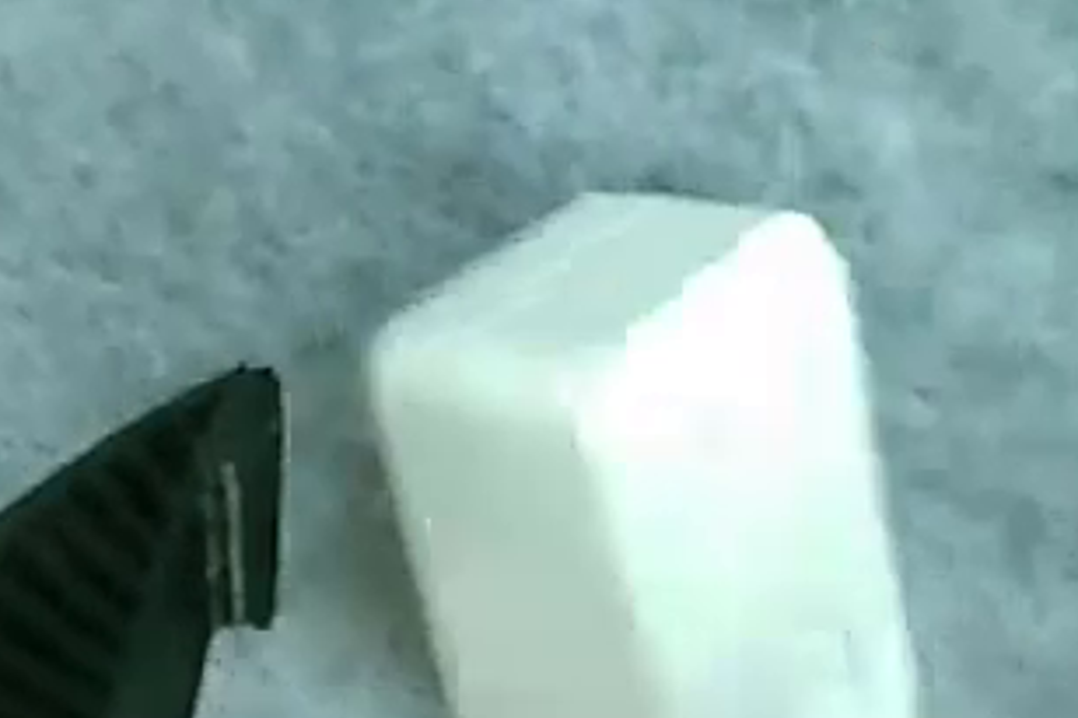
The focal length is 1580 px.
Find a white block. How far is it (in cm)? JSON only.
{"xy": [621, 415], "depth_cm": 9.6}
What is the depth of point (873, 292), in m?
0.116
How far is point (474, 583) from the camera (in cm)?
10.6
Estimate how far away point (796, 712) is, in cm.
10.9
